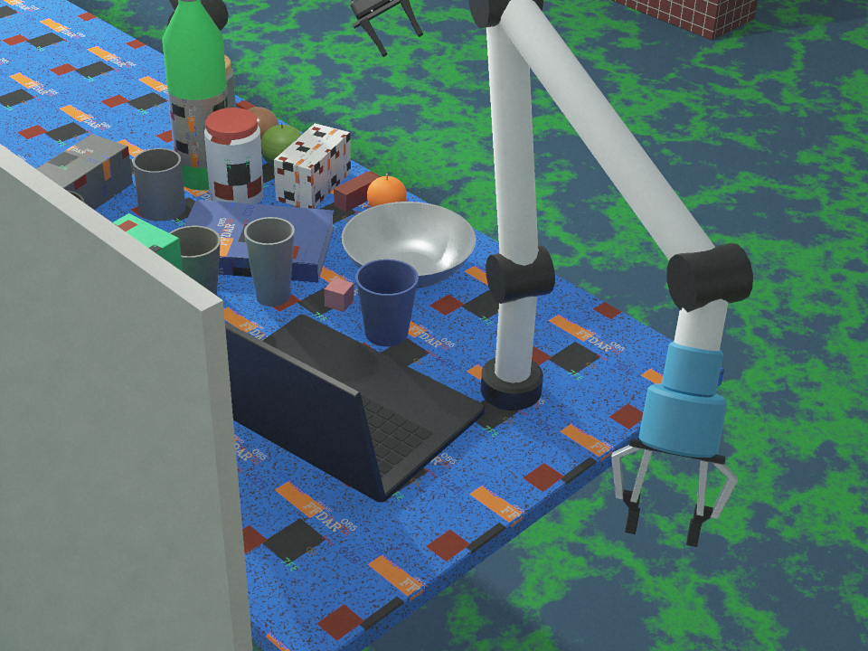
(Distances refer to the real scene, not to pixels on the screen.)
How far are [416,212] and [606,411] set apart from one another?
457 mm

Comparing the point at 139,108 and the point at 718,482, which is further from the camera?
the point at 718,482

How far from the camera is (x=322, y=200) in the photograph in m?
2.068

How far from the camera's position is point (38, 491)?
4.741 feet

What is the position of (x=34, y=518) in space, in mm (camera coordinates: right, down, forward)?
(-440, 213, 1493)

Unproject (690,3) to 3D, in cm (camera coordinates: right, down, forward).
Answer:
(80.5, -101.3, 425.7)

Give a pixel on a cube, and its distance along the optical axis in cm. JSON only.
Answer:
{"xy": [339, 295], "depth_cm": 183.0}

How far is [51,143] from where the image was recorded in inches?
86.13

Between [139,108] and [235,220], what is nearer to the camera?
[235,220]

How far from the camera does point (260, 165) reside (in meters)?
2.026

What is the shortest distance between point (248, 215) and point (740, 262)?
0.864 m

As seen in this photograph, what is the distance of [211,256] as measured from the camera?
1799mm

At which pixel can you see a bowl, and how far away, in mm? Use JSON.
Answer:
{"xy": [410, 239], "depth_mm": 1968}

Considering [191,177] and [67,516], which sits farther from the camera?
[191,177]

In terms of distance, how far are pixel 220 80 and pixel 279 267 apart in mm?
359

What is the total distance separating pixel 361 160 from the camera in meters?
3.615

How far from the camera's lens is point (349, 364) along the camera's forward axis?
1735 millimetres

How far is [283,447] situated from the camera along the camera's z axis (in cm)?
161.9

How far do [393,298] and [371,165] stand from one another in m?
1.916
